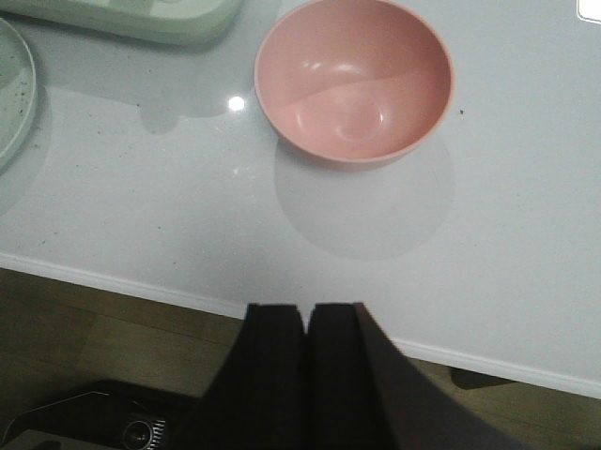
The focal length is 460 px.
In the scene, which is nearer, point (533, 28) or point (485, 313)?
point (485, 313)

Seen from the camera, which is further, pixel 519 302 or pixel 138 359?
pixel 138 359

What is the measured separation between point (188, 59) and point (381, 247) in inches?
8.70

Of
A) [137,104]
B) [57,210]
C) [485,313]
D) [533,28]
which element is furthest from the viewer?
[533,28]

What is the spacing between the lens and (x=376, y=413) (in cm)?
7.3

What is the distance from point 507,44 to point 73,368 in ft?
3.47

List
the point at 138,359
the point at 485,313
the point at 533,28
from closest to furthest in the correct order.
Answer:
the point at 485,313
the point at 533,28
the point at 138,359

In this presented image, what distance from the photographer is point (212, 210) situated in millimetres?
342

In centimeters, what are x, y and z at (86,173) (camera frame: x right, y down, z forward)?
(-15.8, -3.0, 34.9)

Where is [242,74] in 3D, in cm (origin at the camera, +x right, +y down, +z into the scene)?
(-4.5, -11.5, 38.3)

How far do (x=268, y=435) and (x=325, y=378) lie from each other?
0.061 ft

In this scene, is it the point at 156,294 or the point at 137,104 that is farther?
the point at 137,104

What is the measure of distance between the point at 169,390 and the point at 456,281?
0.87 meters

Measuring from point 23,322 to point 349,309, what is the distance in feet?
3.90

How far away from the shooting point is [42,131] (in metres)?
0.36

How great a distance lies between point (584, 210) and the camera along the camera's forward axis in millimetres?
343

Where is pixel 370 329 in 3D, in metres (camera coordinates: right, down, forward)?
(0.015, 0.024, 0.095)

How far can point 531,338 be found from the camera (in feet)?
1.02

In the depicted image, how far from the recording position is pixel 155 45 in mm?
389

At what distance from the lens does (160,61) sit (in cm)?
38.4

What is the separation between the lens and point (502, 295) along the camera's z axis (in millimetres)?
321

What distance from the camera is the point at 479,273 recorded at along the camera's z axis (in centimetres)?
32.7

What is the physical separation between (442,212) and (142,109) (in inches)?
9.69
